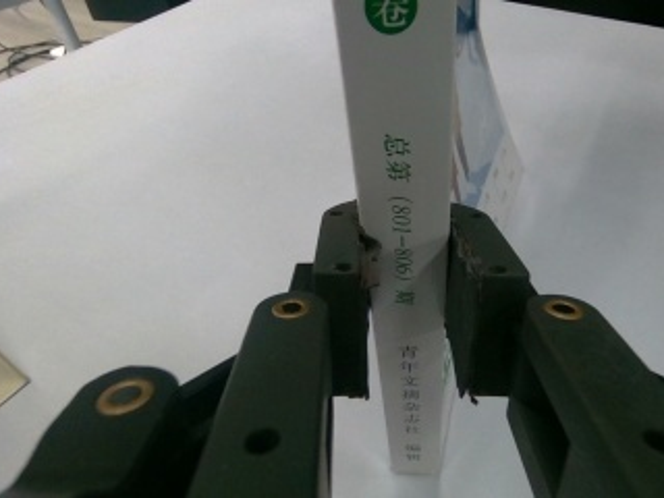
The distance between the camera and the spot at (320, 32) comes out to 0.417 m.
The image puts the spot at (621, 268) at a depth of 0.208 m.
The vector from the spot at (270, 432) to the spot at (25, 34) has a length of 2.670 m.
A straight line from the spot at (650, 360) to the spot at (621, 268) would be 0.051 m long.
In this image, the depth of the spot at (650, 360) is roughly 0.174 m.
The spot at (270, 432) appears at a camera distance of 0.054 m.
From the camera, the spot at (25, 34) is more distant than the spot at (160, 384) by 2.071 m.
The direct distance between the spot at (320, 32) and the spot at (160, 384) works out to 0.417 m.
